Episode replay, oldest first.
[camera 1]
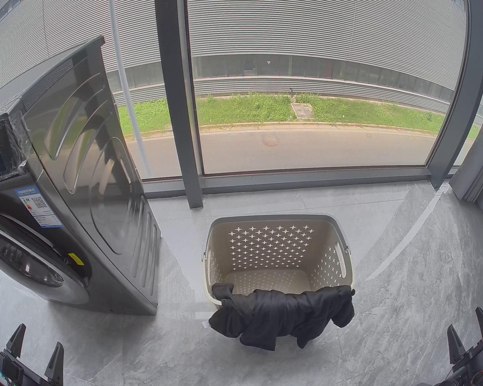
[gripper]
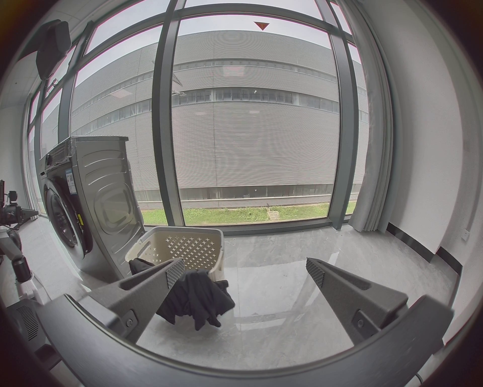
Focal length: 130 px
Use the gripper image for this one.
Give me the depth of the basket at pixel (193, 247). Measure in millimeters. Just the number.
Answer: 604
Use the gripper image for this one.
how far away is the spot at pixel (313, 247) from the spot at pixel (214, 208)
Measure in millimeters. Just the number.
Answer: 848
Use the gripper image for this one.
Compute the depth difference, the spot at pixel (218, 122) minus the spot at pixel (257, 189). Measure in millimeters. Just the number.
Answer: -194
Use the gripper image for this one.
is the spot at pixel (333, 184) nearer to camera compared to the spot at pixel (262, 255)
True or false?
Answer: False
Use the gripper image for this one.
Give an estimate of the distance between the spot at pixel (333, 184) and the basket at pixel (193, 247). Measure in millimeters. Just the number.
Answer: 1258
